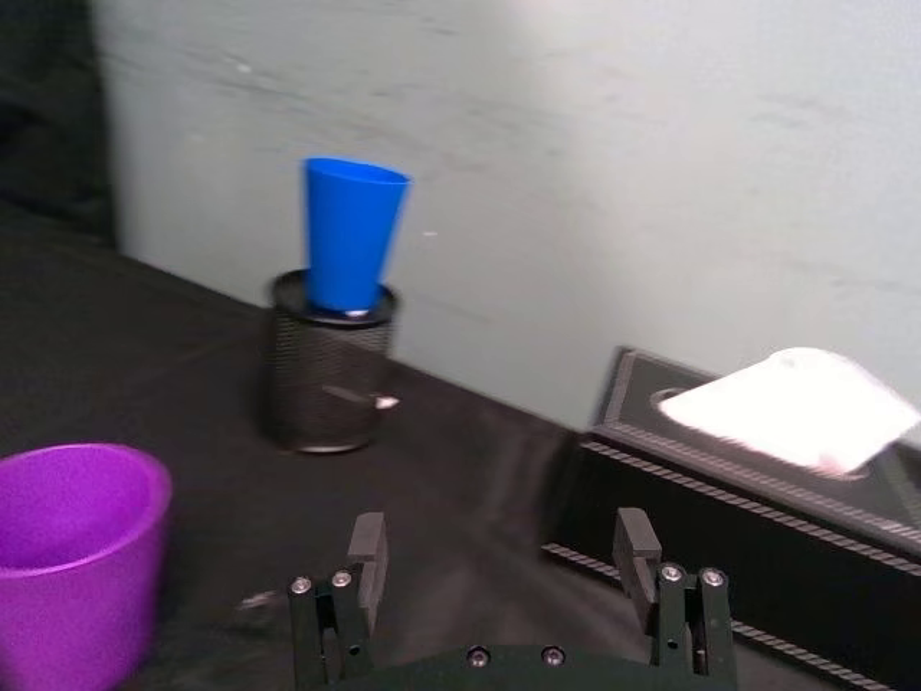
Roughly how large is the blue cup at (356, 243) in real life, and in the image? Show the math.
Physical size ≈ 9.5 cm
Endpoints: (356, 161), (356, 310)
Size in pixels = 310 - 161 = 149 px
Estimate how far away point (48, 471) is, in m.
0.21
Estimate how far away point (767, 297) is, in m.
0.61
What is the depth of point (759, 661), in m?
0.29
